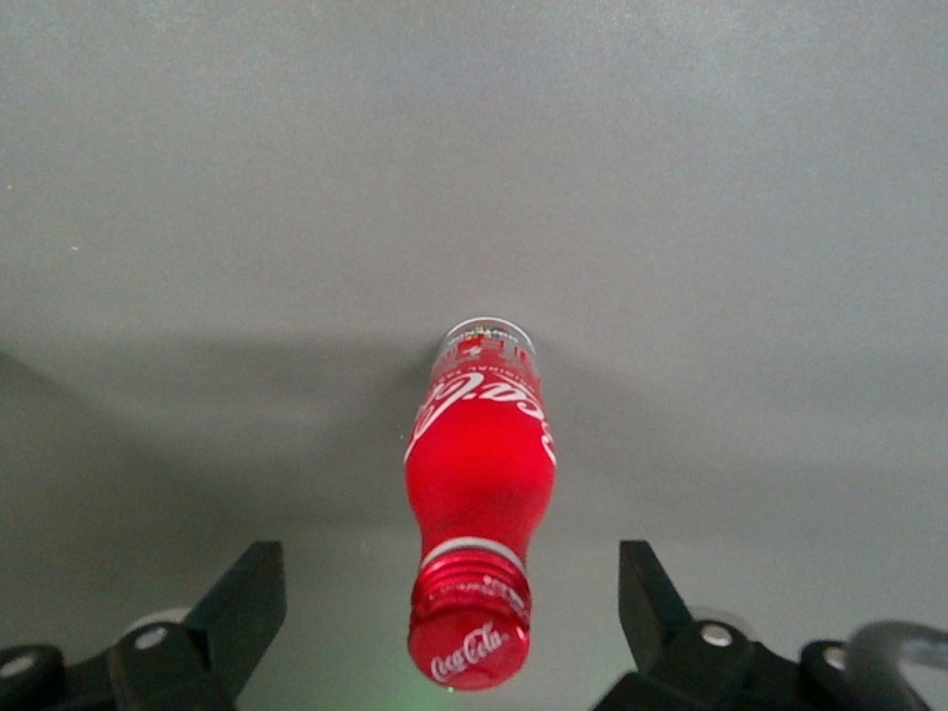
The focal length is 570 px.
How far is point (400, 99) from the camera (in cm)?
25.9
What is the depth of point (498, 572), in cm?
12.1
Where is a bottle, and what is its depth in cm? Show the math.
Location: (482, 455)
Opposite edges: (411, 504), (547, 504)
Apparent size = 547 - 411 = 136 px
True size: about 4.0 cm
Distance = focal length * true size / apparent size = 570 * 4.0 / 136 = 16.8 cm
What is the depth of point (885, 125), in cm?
26.3
